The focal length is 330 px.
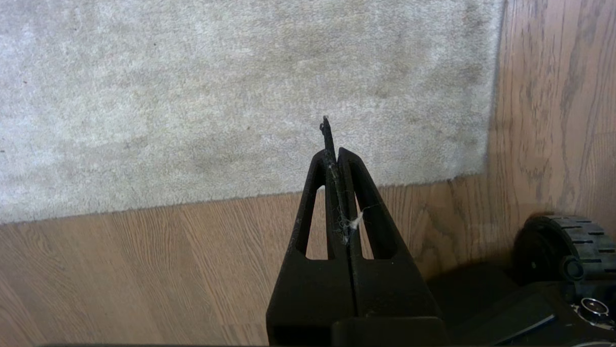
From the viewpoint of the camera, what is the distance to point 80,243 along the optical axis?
1.923 feet

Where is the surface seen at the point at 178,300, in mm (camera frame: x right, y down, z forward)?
(-248, 244, 626)

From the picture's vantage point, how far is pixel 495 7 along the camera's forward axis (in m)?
0.388

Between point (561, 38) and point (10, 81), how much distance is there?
738 mm

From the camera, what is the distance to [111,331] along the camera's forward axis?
2.202 ft

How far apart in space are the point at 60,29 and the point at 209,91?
0.671 feet

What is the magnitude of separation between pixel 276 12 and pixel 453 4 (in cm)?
21.2

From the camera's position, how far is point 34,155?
51.0 centimetres

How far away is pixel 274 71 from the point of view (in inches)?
17.03

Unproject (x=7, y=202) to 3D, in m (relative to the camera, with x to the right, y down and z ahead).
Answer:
(-0.513, 0.050, 0.554)

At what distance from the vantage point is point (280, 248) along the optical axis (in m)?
0.562

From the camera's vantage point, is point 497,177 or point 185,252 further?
point 185,252

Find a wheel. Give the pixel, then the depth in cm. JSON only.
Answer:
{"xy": [572, 242], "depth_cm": 41.4}

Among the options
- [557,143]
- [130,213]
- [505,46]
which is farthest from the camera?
[130,213]

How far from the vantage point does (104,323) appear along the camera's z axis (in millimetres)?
664

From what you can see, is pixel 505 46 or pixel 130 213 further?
pixel 130 213

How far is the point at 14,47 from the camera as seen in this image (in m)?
0.437

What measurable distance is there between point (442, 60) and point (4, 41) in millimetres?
574
